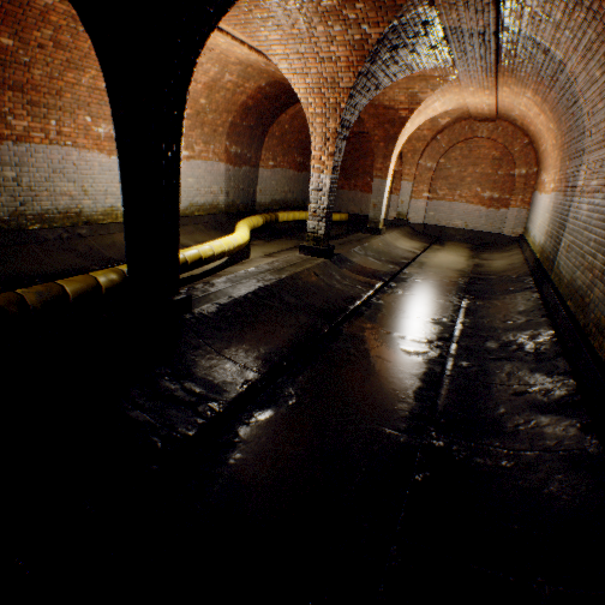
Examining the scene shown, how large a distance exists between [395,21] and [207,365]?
5.96 metres

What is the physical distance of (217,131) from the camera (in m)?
11.9

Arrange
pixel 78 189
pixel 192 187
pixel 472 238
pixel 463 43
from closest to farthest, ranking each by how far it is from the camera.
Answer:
pixel 463 43
pixel 78 189
pixel 192 187
pixel 472 238

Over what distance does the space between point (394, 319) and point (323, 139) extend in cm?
411

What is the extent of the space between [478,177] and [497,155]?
1017 millimetres

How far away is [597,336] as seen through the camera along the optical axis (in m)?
4.31

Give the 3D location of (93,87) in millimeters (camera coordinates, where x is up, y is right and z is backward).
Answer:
(4516, -4391, -7961)

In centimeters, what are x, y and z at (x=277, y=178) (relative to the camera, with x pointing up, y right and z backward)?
(521, -104, -1605)

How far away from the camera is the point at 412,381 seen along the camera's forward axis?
15.4 ft

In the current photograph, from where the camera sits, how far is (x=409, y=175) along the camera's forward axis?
16400 mm

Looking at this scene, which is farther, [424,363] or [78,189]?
[78,189]

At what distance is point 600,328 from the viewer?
426cm

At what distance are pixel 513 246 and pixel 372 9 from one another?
1071cm

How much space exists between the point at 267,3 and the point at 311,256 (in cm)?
467

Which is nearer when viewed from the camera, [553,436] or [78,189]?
[553,436]

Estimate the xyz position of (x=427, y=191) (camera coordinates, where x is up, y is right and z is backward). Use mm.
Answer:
(4798, 5407, -16618)

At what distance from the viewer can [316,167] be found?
8298mm

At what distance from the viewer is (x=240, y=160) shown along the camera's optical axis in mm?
13448

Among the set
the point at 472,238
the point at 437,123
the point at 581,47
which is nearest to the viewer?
the point at 581,47

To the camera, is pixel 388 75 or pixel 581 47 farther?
pixel 388 75

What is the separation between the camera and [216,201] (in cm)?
1281

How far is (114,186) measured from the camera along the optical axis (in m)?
9.22

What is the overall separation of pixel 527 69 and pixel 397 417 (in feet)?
25.9
